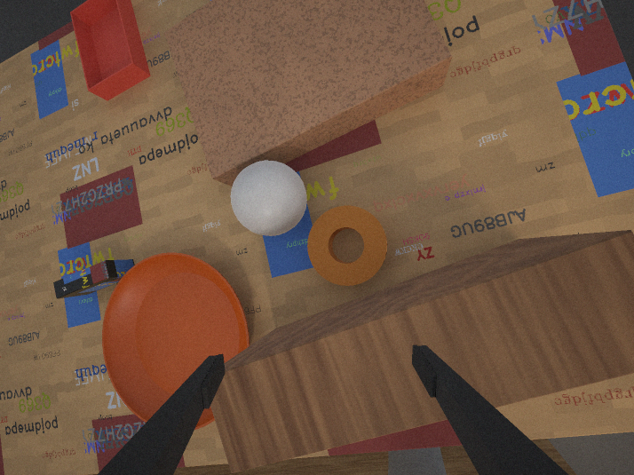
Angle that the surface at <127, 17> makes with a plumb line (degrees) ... 0
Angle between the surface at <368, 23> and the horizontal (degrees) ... 0
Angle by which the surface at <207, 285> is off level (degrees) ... 1
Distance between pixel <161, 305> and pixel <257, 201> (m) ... 0.19
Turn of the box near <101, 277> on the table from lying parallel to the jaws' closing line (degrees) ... 17
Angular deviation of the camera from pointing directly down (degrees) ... 15
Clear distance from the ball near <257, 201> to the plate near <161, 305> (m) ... 0.06
